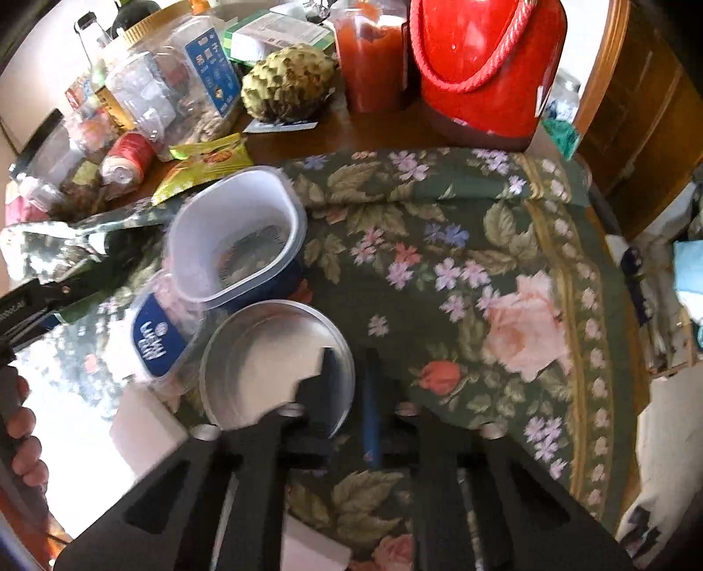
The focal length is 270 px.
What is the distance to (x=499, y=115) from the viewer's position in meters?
0.12

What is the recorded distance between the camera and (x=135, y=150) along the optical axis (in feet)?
0.57

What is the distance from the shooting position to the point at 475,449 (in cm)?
5.8

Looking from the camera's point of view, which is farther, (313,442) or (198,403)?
(198,403)

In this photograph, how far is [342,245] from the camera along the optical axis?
0.14 meters

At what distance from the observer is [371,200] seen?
14.3cm

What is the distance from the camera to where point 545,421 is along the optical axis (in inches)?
3.72

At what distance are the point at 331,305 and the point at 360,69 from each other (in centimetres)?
16.7

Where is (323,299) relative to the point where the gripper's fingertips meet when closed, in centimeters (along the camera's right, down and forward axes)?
(-1.1, -3.2, 0.3)

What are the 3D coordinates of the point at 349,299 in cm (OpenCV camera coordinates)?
(0.3, 0.4, 13.0)

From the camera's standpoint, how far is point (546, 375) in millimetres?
102

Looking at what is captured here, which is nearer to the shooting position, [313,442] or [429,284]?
[313,442]

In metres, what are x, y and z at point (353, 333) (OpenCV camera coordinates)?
(0.004, 0.020, 0.124)

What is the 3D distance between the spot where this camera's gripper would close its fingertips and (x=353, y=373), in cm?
1.9

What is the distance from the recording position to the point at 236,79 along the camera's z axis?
0.610 ft

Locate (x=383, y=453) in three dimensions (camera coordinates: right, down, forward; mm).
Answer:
(11, 45, 64)

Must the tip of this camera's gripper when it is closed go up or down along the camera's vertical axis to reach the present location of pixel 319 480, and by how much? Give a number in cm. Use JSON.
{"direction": "down", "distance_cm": 4.9}

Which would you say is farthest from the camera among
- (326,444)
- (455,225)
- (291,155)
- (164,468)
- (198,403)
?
(291,155)

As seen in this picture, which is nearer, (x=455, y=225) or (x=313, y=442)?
(x=313, y=442)

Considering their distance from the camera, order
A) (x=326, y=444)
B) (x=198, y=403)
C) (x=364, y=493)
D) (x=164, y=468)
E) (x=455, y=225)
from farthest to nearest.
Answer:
(x=455, y=225), (x=198, y=403), (x=364, y=493), (x=326, y=444), (x=164, y=468)

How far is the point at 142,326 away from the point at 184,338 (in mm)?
35

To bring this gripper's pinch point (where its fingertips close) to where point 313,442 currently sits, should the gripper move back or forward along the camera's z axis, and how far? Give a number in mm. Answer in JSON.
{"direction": "back", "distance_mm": 61}

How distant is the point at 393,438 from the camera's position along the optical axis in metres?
0.07

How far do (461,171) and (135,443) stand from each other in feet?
0.82

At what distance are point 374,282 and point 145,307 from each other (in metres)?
0.14

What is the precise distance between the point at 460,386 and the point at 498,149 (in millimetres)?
152

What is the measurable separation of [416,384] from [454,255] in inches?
2.66
